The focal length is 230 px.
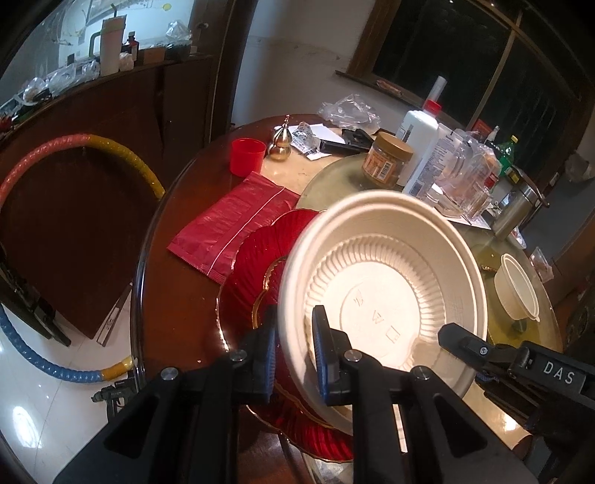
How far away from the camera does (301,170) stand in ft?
1.218

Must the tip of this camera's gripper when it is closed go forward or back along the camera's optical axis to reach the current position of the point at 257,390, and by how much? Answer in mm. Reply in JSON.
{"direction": "back", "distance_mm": 67}

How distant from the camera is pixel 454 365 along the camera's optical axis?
107 millimetres

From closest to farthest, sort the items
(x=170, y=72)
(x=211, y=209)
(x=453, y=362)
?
(x=453, y=362) < (x=211, y=209) < (x=170, y=72)

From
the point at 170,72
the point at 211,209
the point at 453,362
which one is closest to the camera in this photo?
the point at 453,362

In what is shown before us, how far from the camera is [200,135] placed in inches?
47.01

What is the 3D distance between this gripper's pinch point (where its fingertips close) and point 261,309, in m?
0.024

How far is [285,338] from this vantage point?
0.280 ft

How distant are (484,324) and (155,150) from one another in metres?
1.183

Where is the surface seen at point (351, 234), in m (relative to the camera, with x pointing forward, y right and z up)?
(0.139, 0.035, 0.011)

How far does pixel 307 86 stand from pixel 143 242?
4.990 ft

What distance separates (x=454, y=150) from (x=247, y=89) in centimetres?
162.2

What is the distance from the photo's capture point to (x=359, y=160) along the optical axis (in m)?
0.450

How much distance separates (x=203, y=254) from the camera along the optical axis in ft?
0.698

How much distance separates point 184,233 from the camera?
0.218 m

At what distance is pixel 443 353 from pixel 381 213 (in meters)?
0.104

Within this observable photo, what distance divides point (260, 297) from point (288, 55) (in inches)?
64.60

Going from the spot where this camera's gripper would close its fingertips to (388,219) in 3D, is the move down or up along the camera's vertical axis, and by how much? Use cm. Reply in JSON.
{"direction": "up", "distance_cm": 5.5}

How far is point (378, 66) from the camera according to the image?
107.0cm

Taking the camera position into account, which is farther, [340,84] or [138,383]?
[340,84]

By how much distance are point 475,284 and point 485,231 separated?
496 mm

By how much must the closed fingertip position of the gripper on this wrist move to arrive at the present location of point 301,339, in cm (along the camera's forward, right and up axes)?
(-4.3, 0.3, -0.1)

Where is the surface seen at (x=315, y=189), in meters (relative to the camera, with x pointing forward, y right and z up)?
(0.340, 0.031, 0.095)

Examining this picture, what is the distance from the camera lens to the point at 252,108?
146.6 centimetres

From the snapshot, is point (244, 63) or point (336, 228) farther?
point (244, 63)

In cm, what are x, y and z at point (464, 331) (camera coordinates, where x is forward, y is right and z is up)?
(11.1, 10.8, -5.1)

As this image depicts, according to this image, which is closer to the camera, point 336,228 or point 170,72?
point 336,228
